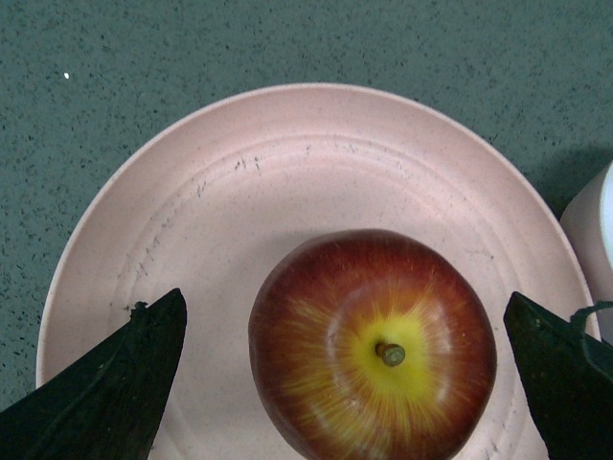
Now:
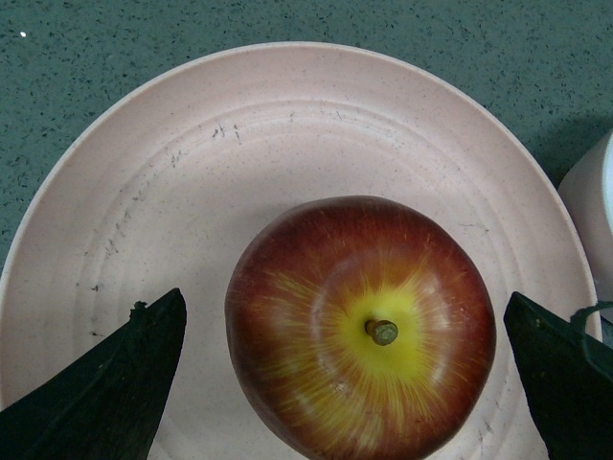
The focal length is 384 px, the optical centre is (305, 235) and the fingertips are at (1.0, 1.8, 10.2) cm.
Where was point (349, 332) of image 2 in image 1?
[361, 354]
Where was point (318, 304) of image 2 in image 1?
[334, 328]
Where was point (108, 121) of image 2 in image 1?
[142, 157]
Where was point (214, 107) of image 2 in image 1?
[236, 142]
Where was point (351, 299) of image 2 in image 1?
[363, 324]
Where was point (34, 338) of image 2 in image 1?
[73, 354]
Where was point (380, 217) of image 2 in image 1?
[389, 250]
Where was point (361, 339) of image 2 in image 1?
[372, 360]
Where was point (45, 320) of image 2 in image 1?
[82, 337]
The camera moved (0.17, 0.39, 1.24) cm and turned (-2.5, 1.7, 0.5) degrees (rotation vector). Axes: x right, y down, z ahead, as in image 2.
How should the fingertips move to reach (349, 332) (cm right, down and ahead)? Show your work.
Same point in image 1: (361, 354)
Lens distortion: small
Corrected for the turn = (361, 354) rotated by (2.5, -1.7, -0.5) degrees = (350, 335)
Disparity in y = 335 - 332 = 3 px, too small to triangulate
Estimated depth ≈ 9.2 cm
Right of the camera = (x - centre x) · depth / focal length = (349 - 305) · 9.2 / 384 = 1.1 cm
Down from the camera = (y - centre y) · depth / focal length = (332 - 235) · 9.2 / 384 = 2.3 cm
Offset = (right, down, depth) - fingertips = (1.1, 2.3, 9.2) - (1.0, 1.8, 10.2) = (0.1, 0.5, -1.0) cm
Would the fingertips close on that exact spot? yes
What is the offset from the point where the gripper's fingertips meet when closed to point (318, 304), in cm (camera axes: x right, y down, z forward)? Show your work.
Same point in image 1: (334, 328)
Lens distortion: small
Corrected for the turn = (334, 328) rotated by (2.5, -1.7, -0.5) degrees = (323, 310)
Disparity in y = 310 - 304 = 6 px, too small to triangulate
Estimated depth ≈ 9.1 cm
Right of the camera = (x - centre x) · depth / focal length = (318 - 305) · 9.1 / 384 = 0.3 cm
Down from the camera = (y - centre y) · depth / focal length = (304 - 235) · 9.1 / 384 = 1.6 cm
Offset = (right, down, depth) - fingertips = (0.3, 1.6, 9.1) - (1.0, 1.8, 10.2) = (-0.7, -0.2, -1.1) cm
Would the fingertips close on that exact spot? yes
